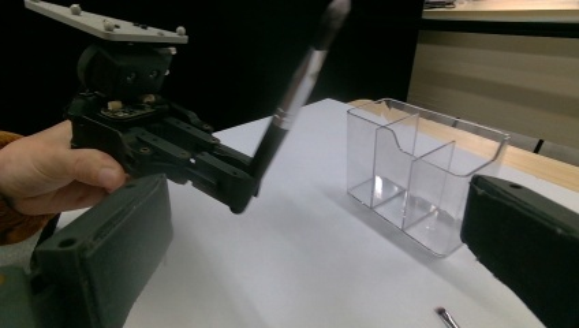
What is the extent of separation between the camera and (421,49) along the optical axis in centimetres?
154.3

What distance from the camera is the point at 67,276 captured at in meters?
0.053

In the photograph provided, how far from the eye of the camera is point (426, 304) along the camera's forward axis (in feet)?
0.724

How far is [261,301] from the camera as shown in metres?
0.235

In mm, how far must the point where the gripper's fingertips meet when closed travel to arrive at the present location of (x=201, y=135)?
124

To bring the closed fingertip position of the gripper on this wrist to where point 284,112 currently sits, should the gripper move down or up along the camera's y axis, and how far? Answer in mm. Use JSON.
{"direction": "up", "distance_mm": 33}

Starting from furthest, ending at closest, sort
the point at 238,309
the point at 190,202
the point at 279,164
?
1. the point at 279,164
2. the point at 190,202
3. the point at 238,309

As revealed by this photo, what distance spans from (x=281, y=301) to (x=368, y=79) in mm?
1081

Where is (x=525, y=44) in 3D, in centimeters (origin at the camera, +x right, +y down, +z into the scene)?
(94.6, -47.7, 118.1)

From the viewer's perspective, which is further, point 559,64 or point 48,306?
point 559,64

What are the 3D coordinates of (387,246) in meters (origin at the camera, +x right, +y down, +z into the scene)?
(0.090, 0.076, 0.272)

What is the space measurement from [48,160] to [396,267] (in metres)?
0.268

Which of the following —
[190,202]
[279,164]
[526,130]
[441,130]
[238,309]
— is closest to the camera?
[238,309]

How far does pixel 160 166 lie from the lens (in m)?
0.175

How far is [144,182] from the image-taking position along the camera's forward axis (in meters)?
0.081

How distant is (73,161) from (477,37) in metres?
1.588

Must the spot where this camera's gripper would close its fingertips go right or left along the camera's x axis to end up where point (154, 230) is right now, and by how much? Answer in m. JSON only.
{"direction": "left", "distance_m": 0.045}

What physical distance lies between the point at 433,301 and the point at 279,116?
184mm

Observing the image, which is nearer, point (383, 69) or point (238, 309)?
point (238, 309)

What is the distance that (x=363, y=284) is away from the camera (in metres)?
0.240

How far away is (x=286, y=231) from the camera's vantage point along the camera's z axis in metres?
0.301

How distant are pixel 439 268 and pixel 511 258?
201 mm

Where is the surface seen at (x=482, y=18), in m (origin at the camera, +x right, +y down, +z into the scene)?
(0.768, -0.574, 1.167)

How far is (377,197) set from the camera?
0.979ft

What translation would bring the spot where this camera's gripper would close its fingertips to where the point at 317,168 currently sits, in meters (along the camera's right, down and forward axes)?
(0.029, 0.001, 0.286)

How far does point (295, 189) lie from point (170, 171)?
0.203 m

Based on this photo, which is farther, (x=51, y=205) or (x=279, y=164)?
(x=279, y=164)
